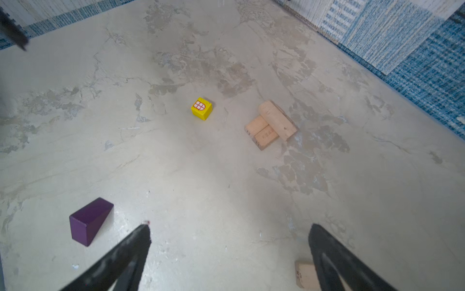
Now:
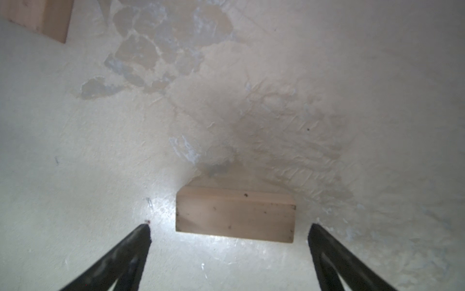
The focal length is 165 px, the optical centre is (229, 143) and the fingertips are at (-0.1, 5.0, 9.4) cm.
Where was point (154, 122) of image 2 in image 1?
[281, 200]
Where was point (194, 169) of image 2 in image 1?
[289, 232]
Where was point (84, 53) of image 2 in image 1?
[266, 158]
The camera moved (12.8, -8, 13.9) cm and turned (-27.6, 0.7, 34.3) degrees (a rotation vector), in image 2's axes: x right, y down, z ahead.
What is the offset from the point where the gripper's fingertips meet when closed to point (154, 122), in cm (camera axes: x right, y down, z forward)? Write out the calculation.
In image 1: (281, 200)
Lens distortion: small
Without the rotation = (281, 200) rotated by (27.6, -0.7, -34.3) degrees = (278, 84)
Parallax in x = 278 - 154 = 124 px
Pixels from centre = 278 - 229 = 49 px
Depth = (focal length * move right - pixels from centre * move ahead) / parallax = (165 * 12.8 - 49 * 13.9) / 124 = (2112 - 681.1) / 124 = 1430.9 / 124 = 11.5 cm
Right of the camera = (x - centre x) * depth / focal length = (154 - 229) * 11.5 / 165 = -5.2 cm
Down from the camera = (y - centre y) * depth / focal length = (122 - 143) * 11.5 / 165 = -1.5 cm
From the fingertips = (right, down, depth) - fingertips = (-5.2, -1.5, 11.5) - (-0.1, 5.0, 9.4) = (-5.1, -6.5, 2.1) cm
Between the fingers? no
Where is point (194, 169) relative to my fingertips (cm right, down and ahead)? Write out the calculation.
In image 1: (289, 232)
Lens distortion: small
Without the rotation = (289, 232) rotated by (27.6, -0.7, -34.3) degrees = (297, 106)
Parallax in x = 297 - 194 = 103 px
Pixels from centre = 297 - 229 = 68 px
Depth = (focal length * move right - pixels from centre * move ahead) / parallax = (165 * 12.8 - 68 * 13.9) / 103 = (2112 - 945.2) / 103 = 1166.8 / 103 = 11.3 cm
Right of the camera = (x - centre x) * depth / focal length = (194 - 229) * 11.3 / 165 = -2.4 cm
Down from the camera = (y - centre y) * depth / focal length = (169 - 143) * 11.3 / 165 = 1.8 cm
From the fingertips = (right, down, depth) - fingertips = (-2.4, 1.8, 11.3) - (-0.1, 5.0, 9.4) = (-2.3, -3.2, 1.9) cm
Between the fingers? no
